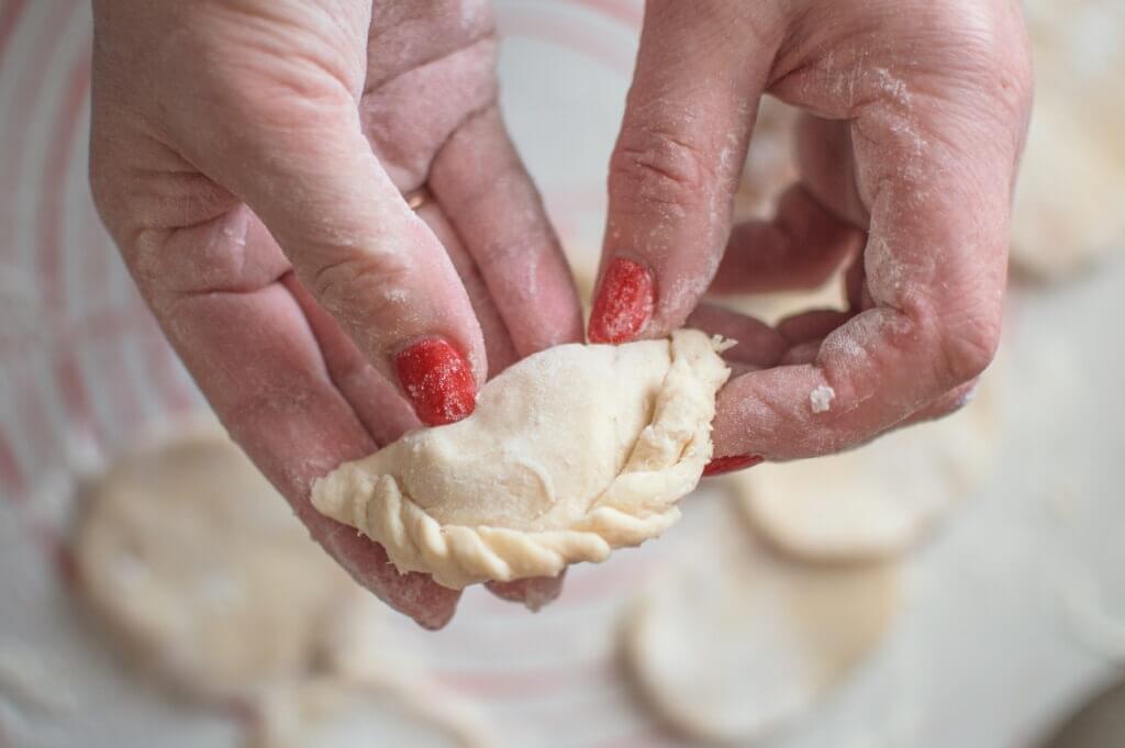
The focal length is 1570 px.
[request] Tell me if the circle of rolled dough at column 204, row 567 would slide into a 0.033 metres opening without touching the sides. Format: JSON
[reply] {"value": false}
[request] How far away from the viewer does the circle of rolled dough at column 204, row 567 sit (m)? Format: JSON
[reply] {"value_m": 0.451}
